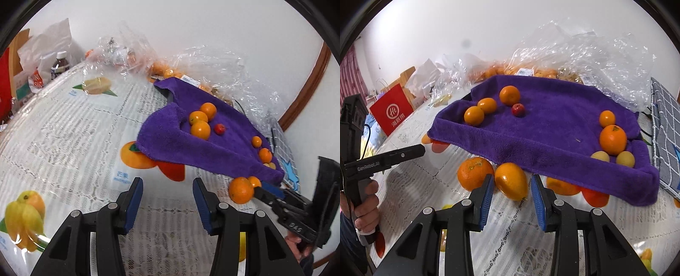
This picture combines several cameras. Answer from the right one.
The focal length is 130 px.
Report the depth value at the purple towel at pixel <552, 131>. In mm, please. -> Estimated at 192mm.
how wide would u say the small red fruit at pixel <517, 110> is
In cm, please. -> My estimate is 2.3cm.
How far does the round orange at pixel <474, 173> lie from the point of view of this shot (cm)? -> Maybe 12.9cm.
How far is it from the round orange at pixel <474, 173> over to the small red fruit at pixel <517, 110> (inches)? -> Just about 5.2in.
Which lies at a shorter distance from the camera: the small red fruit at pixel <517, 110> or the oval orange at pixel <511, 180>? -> The oval orange is closest.
